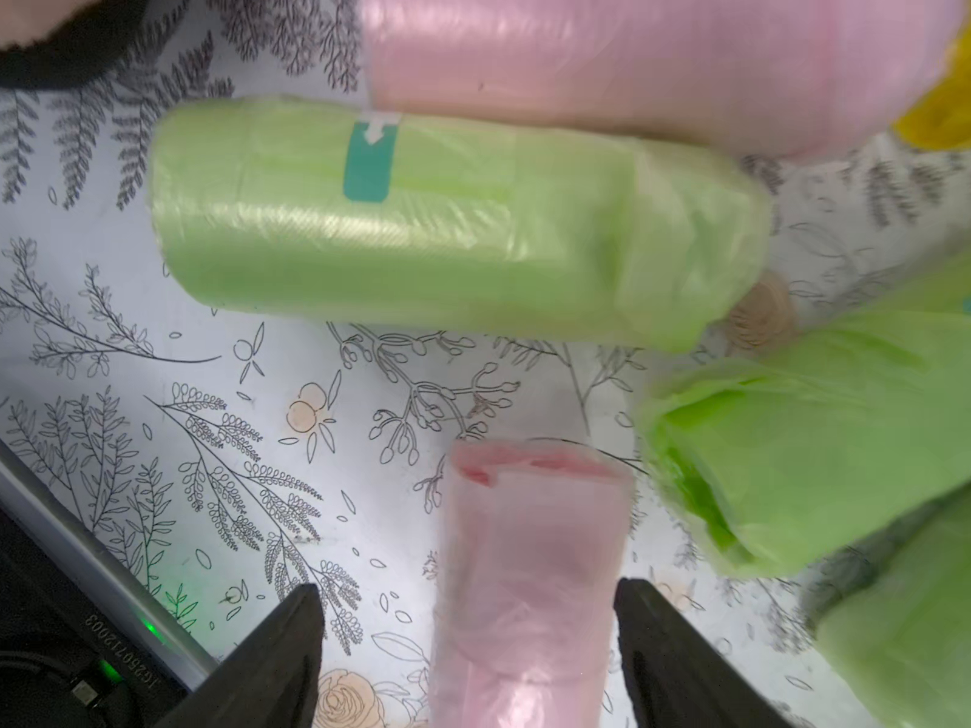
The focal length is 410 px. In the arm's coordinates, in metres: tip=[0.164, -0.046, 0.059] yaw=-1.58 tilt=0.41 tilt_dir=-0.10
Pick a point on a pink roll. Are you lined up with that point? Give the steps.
Pink roll: pixel (751, 77)
Spot straight below the gripper: (459, 504)
Offset right in the picture ≈ 0.069 m
Offset up in the picture ≈ 0.115 m
Picture right, in the arm's axes = (cos(yaw), sin(yaw)) = (cos(-1.58), sin(-1.58)) = (-0.009, -1.000)
Picture up, in the arm's axes = (-sin(yaw), cos(yaw)) = (1.000, -0.009)
Move = offset right · picture right + offset up · picture up = 0.069 · (-0.009, -1.000) + 0.115 · (1.000, -0.009) = (0.114, -0.070) m
New position = tip + move = (0.164, -0.046) + (0.114, -0.070) = (0.278, -0.116) m
Distance to move = √(0.114² + (-0.070)²) = 0.134 m
Lined up (within 0.02 m)? 0.134 ≥ 0.02, so no
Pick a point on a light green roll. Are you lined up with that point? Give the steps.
Light green roll: pixel (933, 640)
Spot straight below the gripper: (459, 504)
Offset right in the picture ≈ 0.139 m
Offset up in the picture ≈ -0.028 m
Picture right, in the arm's axes = (cos(yaw), sin(yaw)) = (cos(-1.58), sin(-1.58)) = (-0.009, -1.000)
Picture up, in the arm's axes = (-sin(yaw), cos(yaw)) = (1.000, -0.009)
Move = offset right · picture right + offset up · picture up = 0.139 · (-0.009, -1.000) + (-0.028) · (1.000, -0.009) = (-0.029, -0.139) m
New position = tip + move = (0.164, -0.046) + (-0.029, -0.139) = (0.135, -0.185) m
Distance to move = √((-0.029)² + (-0.139)²) = 0.142 m
Lined up (within 0.02 m)? 0.142 ≥ 0.02, so no
